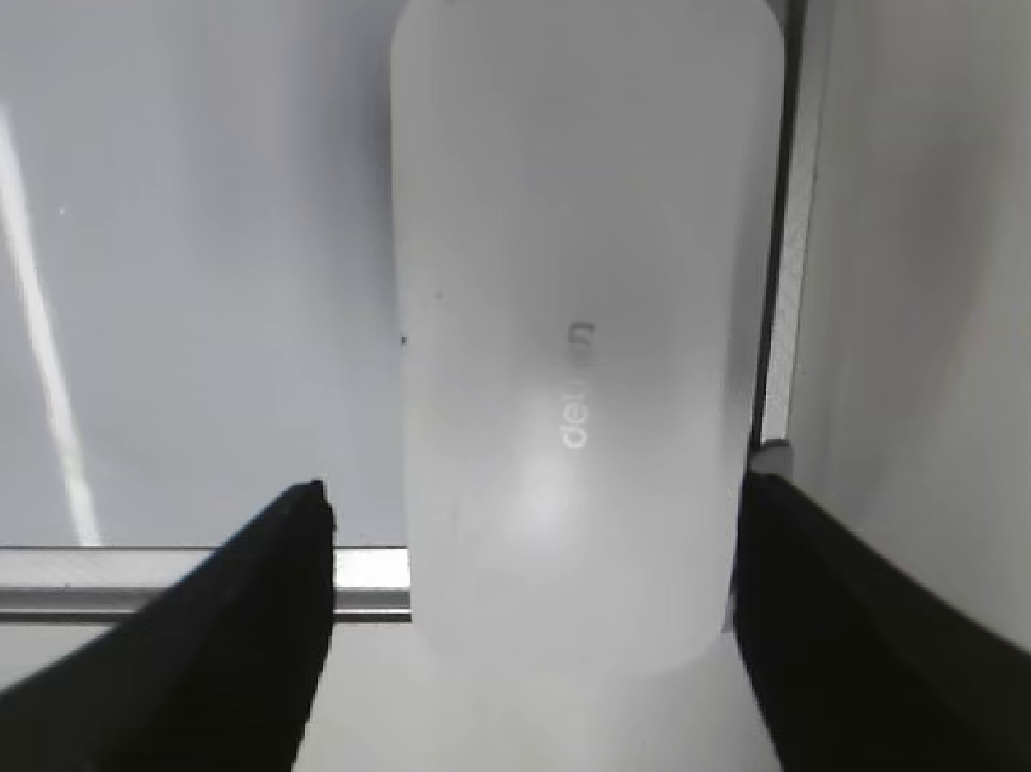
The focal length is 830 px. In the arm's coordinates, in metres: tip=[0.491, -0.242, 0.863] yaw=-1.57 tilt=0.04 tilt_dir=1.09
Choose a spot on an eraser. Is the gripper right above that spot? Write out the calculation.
Eraser: pixel (570, 323)
Going straight down, the gripper lands at: (535, 415)
Offset right in the picture ≈ 0.007 m
Offset up in the picture ≈ 0.017 m
Picture right, in the arm's axes = (cos(yaw), sin(yaw)) = (cos(-1.57), sin(-1.57)) = (0.001, -1.000)
Picture up, in the arm's axes = (-sin(yaw), cos(yaw)) = (1.000, 0.001)
Move = offset right × picture right + offset up × picture up = 0.007 × (0.001, -1.000) + 0.017 × (1.000, 0.001) = (0.017, -0.007) m
New position = tip + move = (0.491, -0.242) + (0.017, -0.007) = (0.508, -0.249) m
Distance to move = √(0.017² + (-0.007)²) = 0.018 m
Lined up (within 0.02 m)? 0.018 < 0.02, so yes
